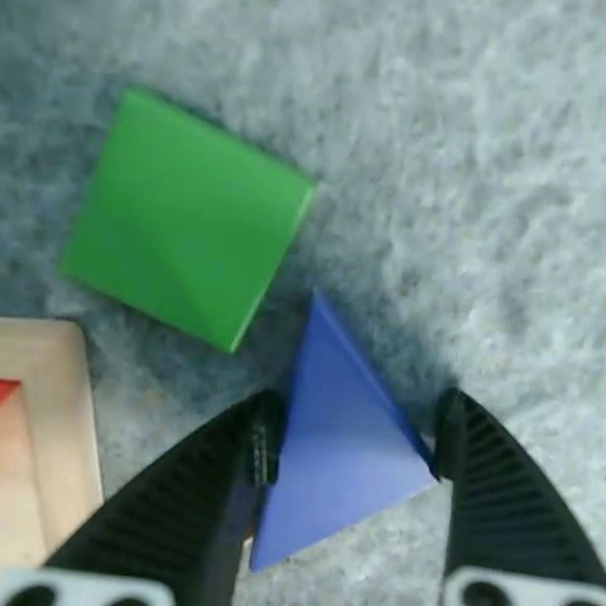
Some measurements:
If the robot shifts sideways to the camera's right, does it go away from or toward the green square?
away from
Discarding the one that sits lower in the picture, which of the green square or the blue triangle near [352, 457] is kept?
the green square
Of left or right, which half of the picture lacks the green square?
right
